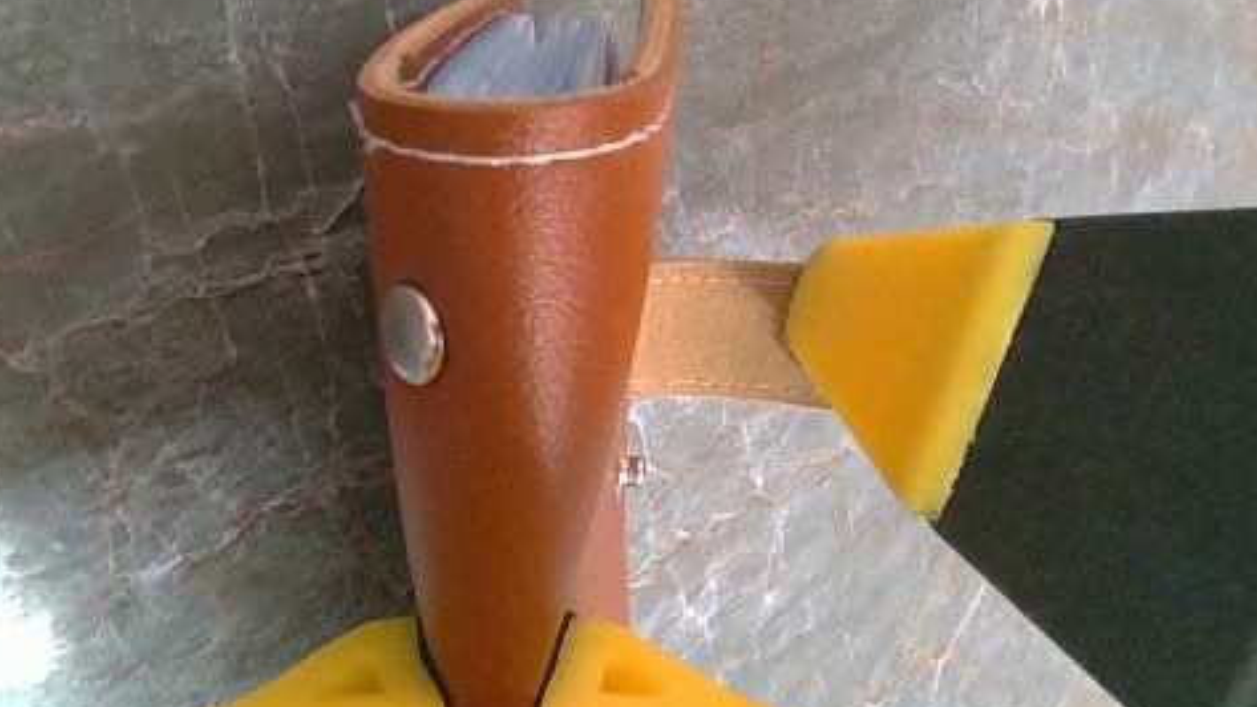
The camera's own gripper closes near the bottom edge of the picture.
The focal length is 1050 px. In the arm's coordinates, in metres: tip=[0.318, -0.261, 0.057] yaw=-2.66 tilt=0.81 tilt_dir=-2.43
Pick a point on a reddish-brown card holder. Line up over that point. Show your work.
Reddish-brown card holder: pixel (519, 301)
Spot straight below the gripper: (226, 522)
Error right in the image ≈ -0.013 m (measured parallel to the ground, though from here the point appears right of the landing spot)
Error up in the image ≈ 0.043 m
Image right, in the arm's axes = (cos(yaw), sin(yaw)) = (cos(-2.66), sin(-2.66)) = (-0.886, -0.463)
Image up, in the arm's axes = (-sin(yaw), cos(yaw)) = (0.463, -0.886)
Move = error right * image right + error up * image up = -0.013 * (-0.886, -0.463) + 0.043 * (0.463, -0.886) = (0.031, -0.032) m
Goal = tip + move = (0.318, -0.261) + (0.031, -0.032) = (0.349, -0.293) m
Length of the move = sqrt(0.031^2 + (-0.032)^2) = 0.045 m
Lined up before the move (within 0.02 m)? 0.045 >= 0.02, so no
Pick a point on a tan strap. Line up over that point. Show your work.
Tan strap: pixel (718, 333)
Spot straight below the gripper: (226, 522)
Error right in the image ≈ 0.065 m
Error up in the image ≈ 0.014 m
Image right, in the arm's axes = (cos(yaw), sin(yaw)) = (cos(-2.66), sin(-2.66)) = (-0.886, -0.463)
Image up, in the arm's axes = (-sin(yaw), cos(yaw)) = (0.463, -0.886)
Move = error right * image right + error up * image up = 0.065 * (-0.886, -0.463) + 0.014 * (0.463, -0.886) = (-0.051, -0.042) m
Goal = tip + move = (0.318, -0.261) + (-0.051, -0.042) = (0.267, -0.303) m
Length of the move = sqrt((-0.051)^2 + (-0.042)^2) = 0.066 m
Lined up before the move (within 0.02 m)? 0.066 >= 0.02, so no
